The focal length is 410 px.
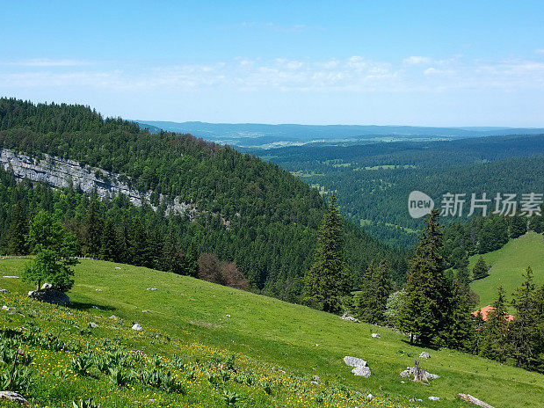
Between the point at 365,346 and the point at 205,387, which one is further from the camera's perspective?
the point at 365,346

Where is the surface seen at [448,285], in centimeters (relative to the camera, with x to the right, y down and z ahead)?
(2352, 1090, 5554)

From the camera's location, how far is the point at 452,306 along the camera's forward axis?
187 ft

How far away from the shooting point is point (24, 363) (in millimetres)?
11989

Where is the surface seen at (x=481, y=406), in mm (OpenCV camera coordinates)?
(14706, 14309, 29434)

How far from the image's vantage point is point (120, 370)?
12.8 meters

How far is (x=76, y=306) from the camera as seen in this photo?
36.5m

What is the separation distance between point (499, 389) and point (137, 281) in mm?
45381

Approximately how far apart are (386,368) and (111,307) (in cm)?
2659

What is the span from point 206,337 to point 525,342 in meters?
54.5

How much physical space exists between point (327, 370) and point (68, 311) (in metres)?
21.1

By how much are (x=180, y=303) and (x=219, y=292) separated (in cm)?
1251

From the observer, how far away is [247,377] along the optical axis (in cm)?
1859

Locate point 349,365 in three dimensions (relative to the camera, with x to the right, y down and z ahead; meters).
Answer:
(6.70, 14.10, 35.82)

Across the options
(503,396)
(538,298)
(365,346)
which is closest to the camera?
(503,396)

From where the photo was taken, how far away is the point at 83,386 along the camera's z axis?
11.5 meters

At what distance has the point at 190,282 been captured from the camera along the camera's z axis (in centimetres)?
6650

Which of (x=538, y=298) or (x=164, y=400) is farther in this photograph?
(x=538, y=298)

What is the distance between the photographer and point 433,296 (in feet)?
181

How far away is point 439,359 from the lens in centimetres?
4448

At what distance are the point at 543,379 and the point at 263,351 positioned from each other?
3036 centimetres

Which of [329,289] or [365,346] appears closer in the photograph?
[365,346]

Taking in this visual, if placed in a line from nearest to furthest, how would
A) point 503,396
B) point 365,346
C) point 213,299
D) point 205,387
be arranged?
point 205,387, point 503,396, point 365,346, point 213,299
